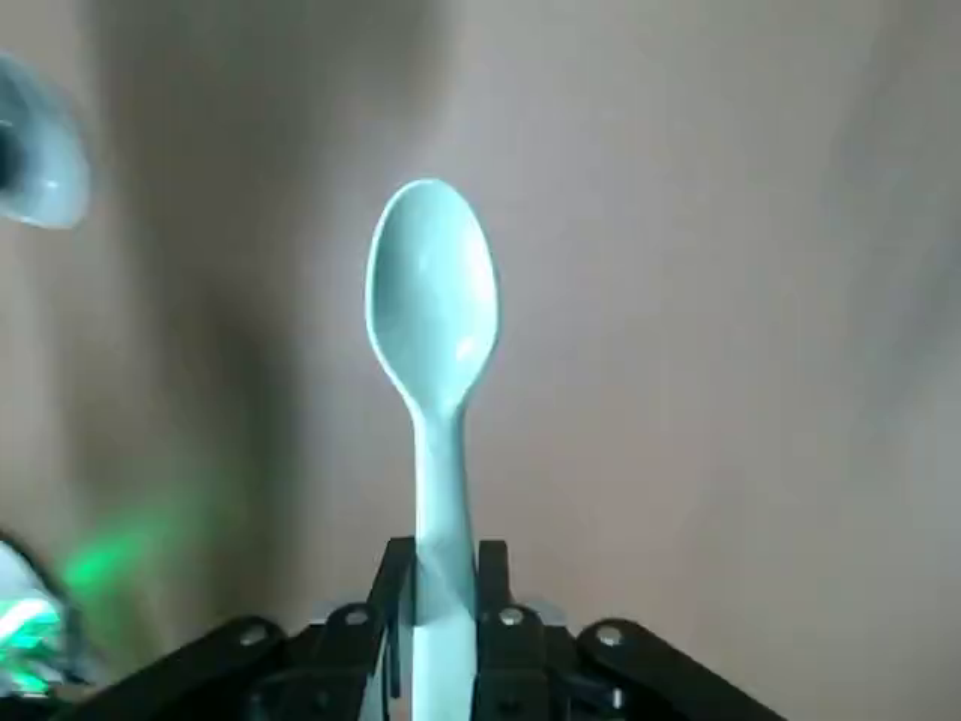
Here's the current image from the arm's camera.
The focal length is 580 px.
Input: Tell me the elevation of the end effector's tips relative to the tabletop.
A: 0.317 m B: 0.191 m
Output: B
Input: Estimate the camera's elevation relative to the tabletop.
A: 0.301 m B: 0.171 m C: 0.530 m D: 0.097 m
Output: A
